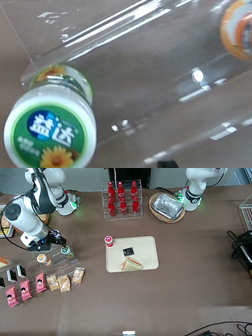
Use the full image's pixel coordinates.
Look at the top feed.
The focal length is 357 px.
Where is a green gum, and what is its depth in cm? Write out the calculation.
Pixel: (50, 142)
Endpoints: (3, 131), (94, 120)
Size in the image = sqrt((94 - 3)^2 + (131 - 120)^2) = 92 px
True size: about 5.4 cm
Distance from the camera = focal length * true size / size in the image = 357 * 5.4 / 92 = 21.0 cm
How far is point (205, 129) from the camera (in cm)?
38.0
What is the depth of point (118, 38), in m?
0.371
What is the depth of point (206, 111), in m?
0.378
